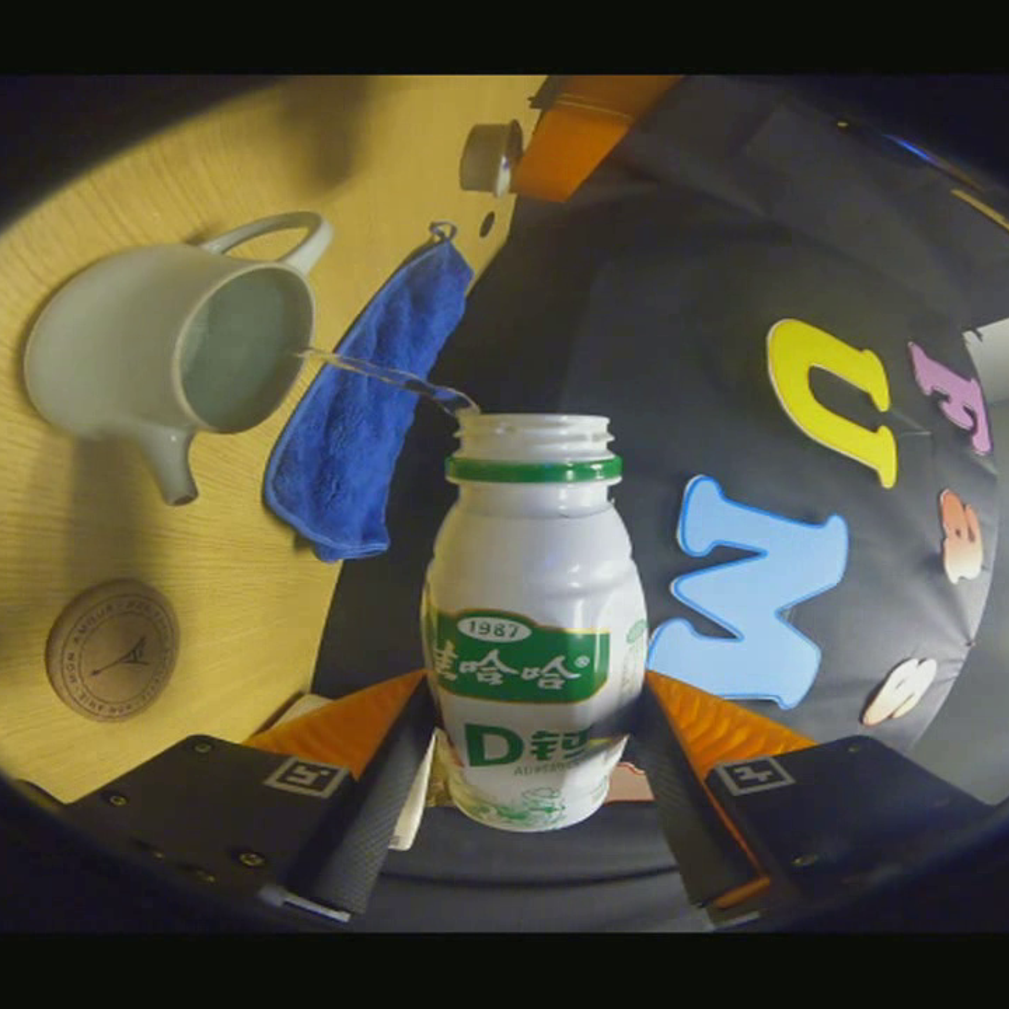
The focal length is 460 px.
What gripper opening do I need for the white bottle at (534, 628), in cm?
5.6 centimeters
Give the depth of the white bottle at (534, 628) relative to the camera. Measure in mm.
99 millimeters
